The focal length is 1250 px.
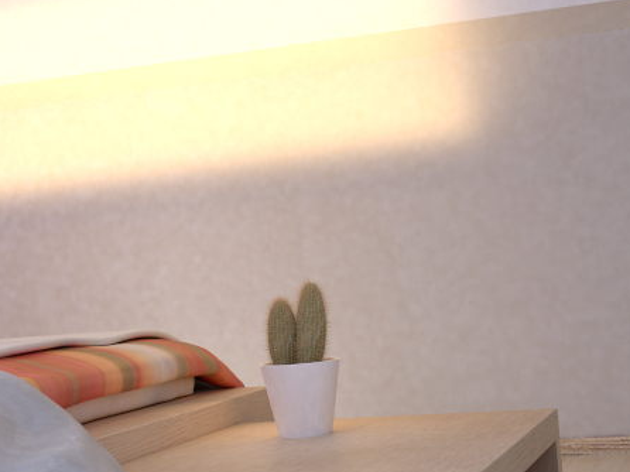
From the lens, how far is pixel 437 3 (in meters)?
3.70

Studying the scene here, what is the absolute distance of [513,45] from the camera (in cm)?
374

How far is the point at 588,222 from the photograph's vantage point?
3.67 meters

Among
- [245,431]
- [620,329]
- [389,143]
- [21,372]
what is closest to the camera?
[21,372]

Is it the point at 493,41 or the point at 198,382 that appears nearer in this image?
the point at 198,382

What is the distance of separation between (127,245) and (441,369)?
1.13m

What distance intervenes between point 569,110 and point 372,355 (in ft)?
3.15

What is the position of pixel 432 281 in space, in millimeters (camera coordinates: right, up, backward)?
(362, -141, -3824)

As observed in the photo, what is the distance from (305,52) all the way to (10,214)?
119 cm

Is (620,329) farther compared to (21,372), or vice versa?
(620,329)

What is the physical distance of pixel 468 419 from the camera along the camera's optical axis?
2266 millimetres

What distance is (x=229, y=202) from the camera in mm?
4051

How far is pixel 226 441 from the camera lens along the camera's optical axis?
2242 millimetres

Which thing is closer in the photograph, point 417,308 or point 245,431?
point 245,431

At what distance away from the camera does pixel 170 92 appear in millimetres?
4123

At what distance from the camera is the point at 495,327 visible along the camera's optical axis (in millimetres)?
3758

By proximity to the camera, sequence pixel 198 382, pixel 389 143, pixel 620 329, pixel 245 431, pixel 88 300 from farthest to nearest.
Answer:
1. pixel 88 300
2. pixel 389 143
3. pixel 620 329
4. pixel 198 382
5. pixel 245 431

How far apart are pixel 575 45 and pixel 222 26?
108 centimetres

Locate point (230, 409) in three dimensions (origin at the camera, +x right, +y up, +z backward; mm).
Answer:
(-166, -344, -2491)

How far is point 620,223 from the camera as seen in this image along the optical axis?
363cm

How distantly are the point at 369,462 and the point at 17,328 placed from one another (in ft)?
8.86

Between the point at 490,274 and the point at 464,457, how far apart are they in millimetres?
1987

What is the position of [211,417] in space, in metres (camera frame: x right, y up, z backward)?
(-0.20, -0.35, -2.40)
